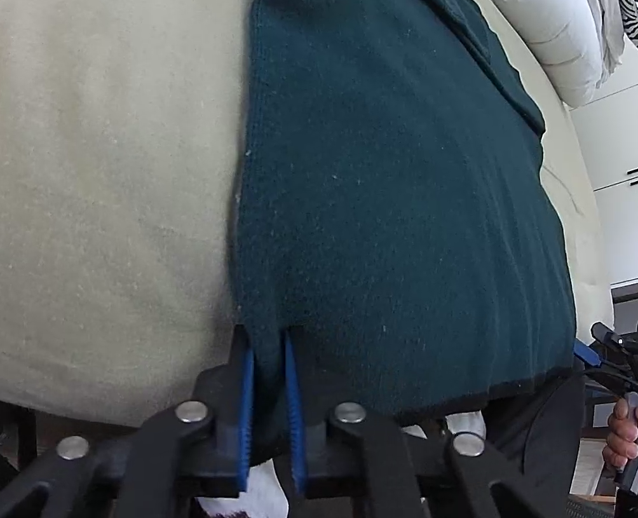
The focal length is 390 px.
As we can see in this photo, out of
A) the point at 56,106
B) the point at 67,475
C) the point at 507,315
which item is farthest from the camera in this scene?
the point at 507,315

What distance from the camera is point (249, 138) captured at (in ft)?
0.390

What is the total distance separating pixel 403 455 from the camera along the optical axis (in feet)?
0.217

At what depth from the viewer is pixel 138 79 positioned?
9.5cm

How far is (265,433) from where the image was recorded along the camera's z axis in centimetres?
10.7

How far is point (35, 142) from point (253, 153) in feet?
0.218

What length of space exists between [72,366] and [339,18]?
18.4 cm

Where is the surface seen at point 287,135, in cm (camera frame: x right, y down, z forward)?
(-1.0, -4.2, 12.9)

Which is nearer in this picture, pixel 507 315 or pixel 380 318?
pixel 380 318

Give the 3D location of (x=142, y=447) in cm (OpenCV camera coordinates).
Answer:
(-3.1, 3.5, 6.0)

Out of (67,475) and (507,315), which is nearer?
(67,475)

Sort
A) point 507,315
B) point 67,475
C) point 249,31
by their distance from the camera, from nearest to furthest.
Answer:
point 67,475 → point 249,31 → point 507,315

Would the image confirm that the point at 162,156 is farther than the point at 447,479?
Yes

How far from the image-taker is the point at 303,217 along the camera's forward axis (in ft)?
0.418

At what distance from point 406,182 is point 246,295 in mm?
100

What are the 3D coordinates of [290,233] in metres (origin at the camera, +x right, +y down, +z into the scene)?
(-0.009, -0.008, 0.123)

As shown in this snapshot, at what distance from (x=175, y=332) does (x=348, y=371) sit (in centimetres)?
6.3

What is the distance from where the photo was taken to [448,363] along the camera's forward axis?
175mm

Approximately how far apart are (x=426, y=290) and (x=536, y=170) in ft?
1.172

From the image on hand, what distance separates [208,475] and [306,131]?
0.114 meters

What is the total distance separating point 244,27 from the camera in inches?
5.07

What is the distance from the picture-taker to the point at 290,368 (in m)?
0.098

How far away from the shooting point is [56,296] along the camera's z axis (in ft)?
0.241
